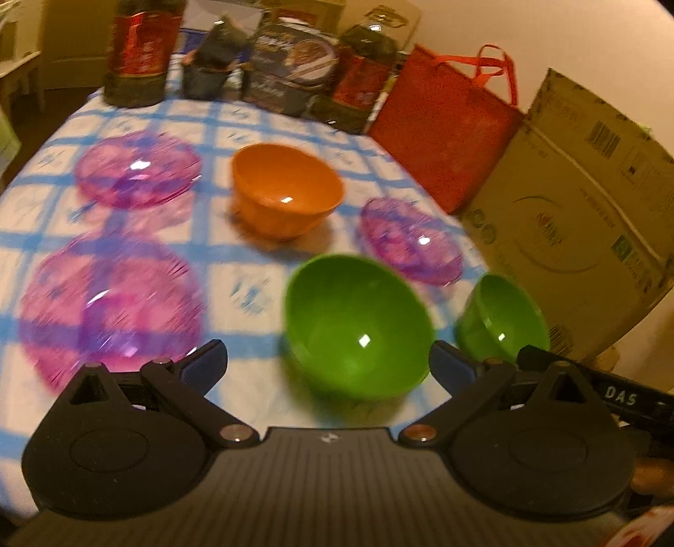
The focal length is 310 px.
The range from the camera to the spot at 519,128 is 50 cm.
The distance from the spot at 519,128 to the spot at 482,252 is 27 cm.
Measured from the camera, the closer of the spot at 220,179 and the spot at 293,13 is the spot at 220,179.
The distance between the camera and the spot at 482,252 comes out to 60 cm.
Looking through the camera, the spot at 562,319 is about 41 cm away.
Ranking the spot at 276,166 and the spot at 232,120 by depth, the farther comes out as the spot at 232,120.
